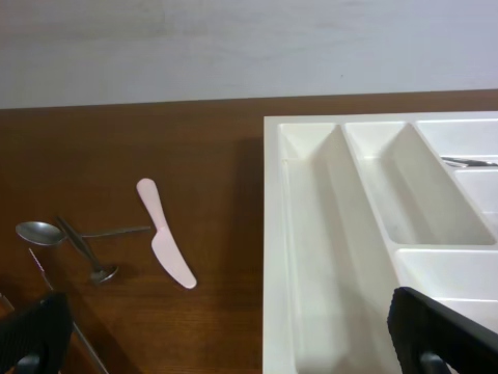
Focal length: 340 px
Q1. If the handle at (146, 188) were pushed to the left in the image, would it end up nearer the photo's centre?
A1. no

Q2. Turn this photo upside down. Is the gripper then to the right or left of the utensil at (103, 273)?
A2. left

Q3. To drag the pale plastic knife at (165, 249) toward the middle of the image, which side of it do you hold, left or right?
A3. right

